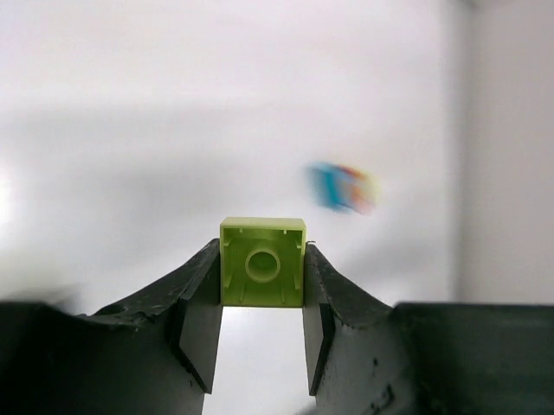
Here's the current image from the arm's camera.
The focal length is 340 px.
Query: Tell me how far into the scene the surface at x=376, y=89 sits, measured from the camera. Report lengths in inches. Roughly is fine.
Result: About 21 inches.
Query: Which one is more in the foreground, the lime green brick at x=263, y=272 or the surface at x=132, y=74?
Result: The lime green brick at x=263, y=272.
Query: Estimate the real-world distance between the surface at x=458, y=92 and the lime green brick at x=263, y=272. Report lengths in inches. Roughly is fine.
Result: About 28 inches.
